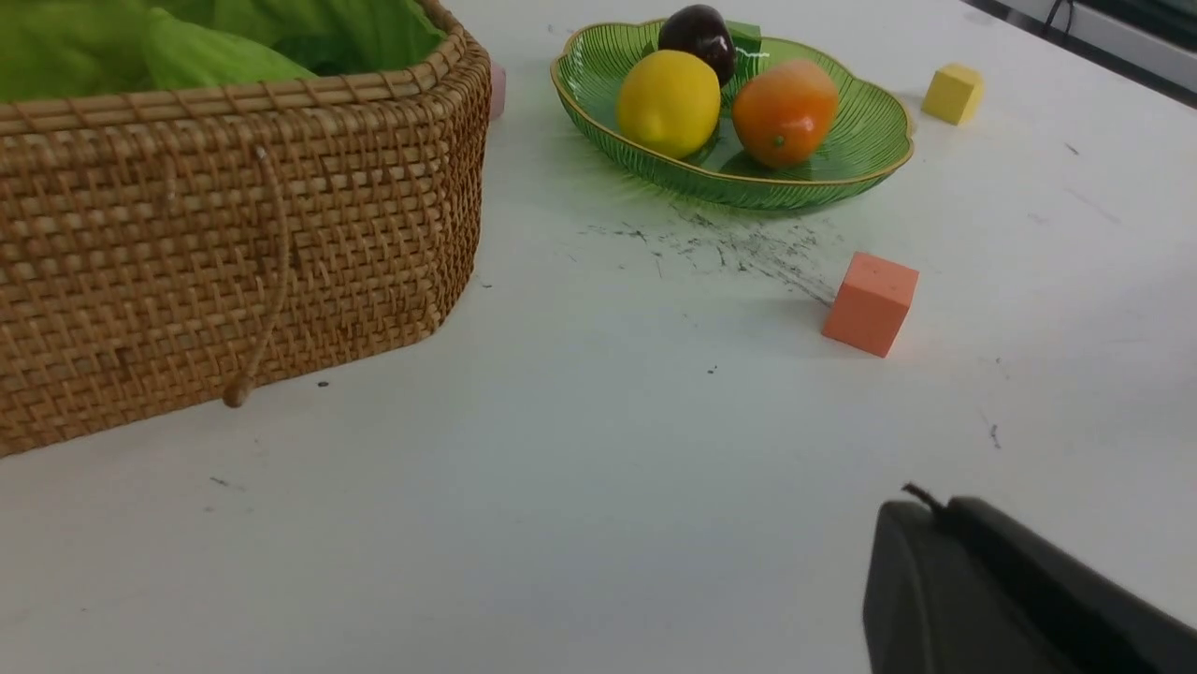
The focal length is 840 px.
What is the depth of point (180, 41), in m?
0.35
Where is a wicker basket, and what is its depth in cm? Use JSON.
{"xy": [238, 221], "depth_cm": 30.1}
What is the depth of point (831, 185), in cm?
49.2
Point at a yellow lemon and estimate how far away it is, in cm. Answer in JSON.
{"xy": [667, 109], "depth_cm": 51.5}
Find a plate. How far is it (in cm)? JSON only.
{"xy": [866, 151], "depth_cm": 56.4}
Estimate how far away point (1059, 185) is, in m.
0.62
